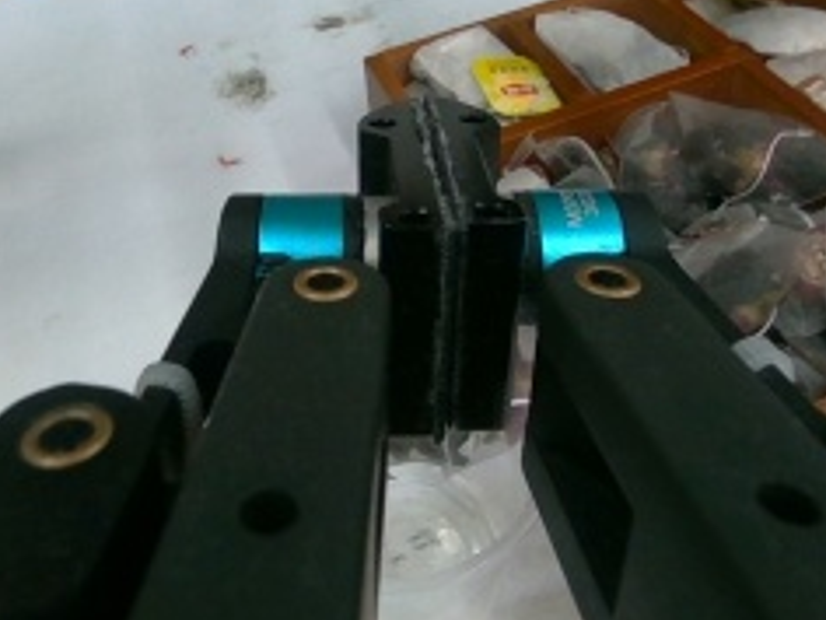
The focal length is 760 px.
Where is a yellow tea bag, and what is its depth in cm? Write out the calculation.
Pixel: (512, 82)
Endpoints: (481, 85), (547, 85)
Size in pixels = 547 - 481 = 66 px
Physical size ~ 2.6 cm
Depth = focal length * physical size / size in pixels = 760 * 2.6 / 66 = 29.9 cm
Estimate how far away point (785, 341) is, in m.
0.23
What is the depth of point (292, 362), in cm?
6.6
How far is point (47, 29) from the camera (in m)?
0.45
